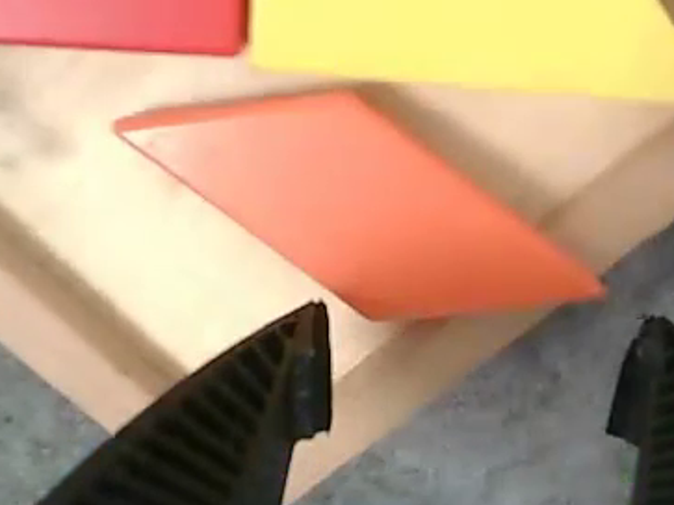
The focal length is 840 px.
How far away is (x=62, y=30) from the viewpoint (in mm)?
119

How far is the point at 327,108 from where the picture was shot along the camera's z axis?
0.121 meters

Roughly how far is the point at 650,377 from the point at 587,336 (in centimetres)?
3.9

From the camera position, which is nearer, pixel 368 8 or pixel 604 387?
pixel 368 8

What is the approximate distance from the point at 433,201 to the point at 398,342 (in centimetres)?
2.9

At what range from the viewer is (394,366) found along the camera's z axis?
5.56 inches

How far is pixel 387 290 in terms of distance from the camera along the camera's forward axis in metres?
0.133

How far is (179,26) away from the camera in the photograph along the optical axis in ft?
0.389

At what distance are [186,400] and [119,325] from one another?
0.152 feet

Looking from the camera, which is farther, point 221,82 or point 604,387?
point 604,387

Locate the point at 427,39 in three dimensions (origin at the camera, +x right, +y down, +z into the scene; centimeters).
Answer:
(1.3, -3.1, 12.3)

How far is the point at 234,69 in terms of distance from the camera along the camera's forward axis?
12.7 centimetres

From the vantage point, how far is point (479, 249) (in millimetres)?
129

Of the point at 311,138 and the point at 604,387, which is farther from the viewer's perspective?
the point at 604,387

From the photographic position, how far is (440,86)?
0.127m

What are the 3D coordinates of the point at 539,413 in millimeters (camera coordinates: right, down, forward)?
(36, 29, 153)

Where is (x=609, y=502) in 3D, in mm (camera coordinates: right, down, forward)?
(51, 47, 161)

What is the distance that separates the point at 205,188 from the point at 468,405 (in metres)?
0.062

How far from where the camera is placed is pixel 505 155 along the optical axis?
0.130m

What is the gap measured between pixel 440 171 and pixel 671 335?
0.039 metres

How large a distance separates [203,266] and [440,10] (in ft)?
0.184
